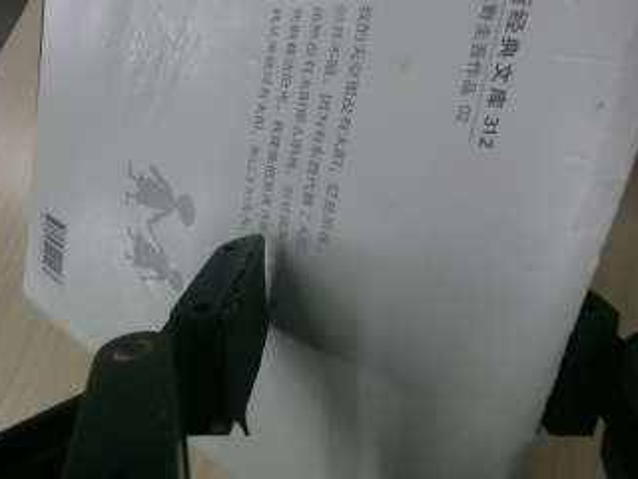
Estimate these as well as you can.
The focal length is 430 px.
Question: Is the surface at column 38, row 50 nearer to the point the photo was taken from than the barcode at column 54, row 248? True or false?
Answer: false

